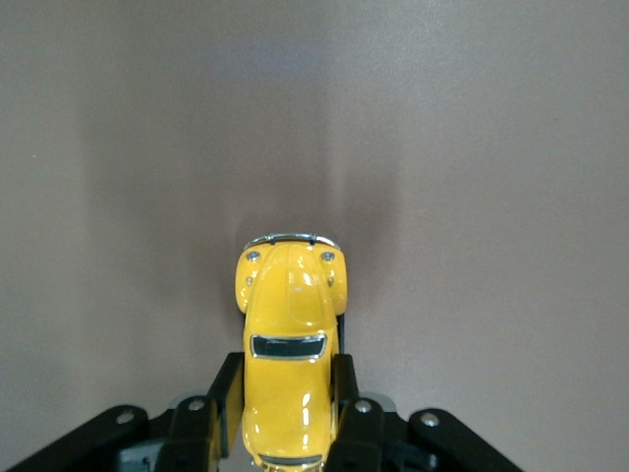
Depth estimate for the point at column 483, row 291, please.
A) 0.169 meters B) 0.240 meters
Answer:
A)
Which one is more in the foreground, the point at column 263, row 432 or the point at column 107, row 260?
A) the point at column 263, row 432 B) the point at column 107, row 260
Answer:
A)
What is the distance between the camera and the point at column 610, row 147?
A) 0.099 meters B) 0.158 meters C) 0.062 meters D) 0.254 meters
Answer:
B)
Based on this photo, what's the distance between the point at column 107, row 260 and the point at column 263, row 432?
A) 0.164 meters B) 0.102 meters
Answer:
B)
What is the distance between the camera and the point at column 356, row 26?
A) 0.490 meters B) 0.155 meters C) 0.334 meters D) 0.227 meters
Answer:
B)
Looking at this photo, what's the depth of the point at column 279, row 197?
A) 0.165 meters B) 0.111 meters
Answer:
A)
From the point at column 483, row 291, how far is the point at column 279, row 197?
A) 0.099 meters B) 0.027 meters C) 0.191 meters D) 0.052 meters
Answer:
A)
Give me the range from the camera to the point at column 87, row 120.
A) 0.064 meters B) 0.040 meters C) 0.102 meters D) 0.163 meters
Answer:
D)
